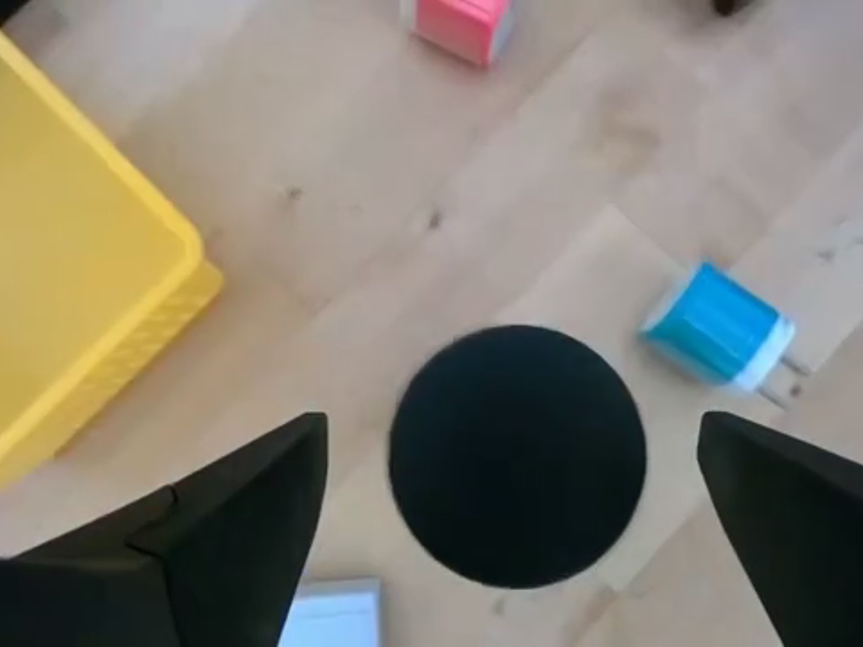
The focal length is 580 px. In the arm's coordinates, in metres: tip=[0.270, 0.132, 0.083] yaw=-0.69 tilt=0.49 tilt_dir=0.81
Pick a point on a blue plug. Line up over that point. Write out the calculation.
Blue plug: at (721, 333)
Where the gripper would land: (478, 422)
Offset right in the picture ≈ 0.071 m
Offset up in the picture ≈ 0.027 m
Picture right, in the arm's axes = (cos(yaw), sin(yaw)) = (cos(-0.69), sin(-0.69)) = (0.771, -0.637)
Picture up, in the arm's axes = (-sin(yaw), cos(yaw)) = (0.637, 0.771)
Move = offset right × picture right + offset up × picture up = 0.071 × (0.771, -0.637) + 0.027 × (0.637, 0.771) = (0.072, -0.024) m
New position = tip + move = (0.270, 0.132) + (0.072, -0.024) = (0.342, 0.108) m
Distance to move = √(0.072² + (-0.024)²) = 0.076 m
Lined up before moving (within 0.02 m)? 0.076 ≥ 0.02, so no
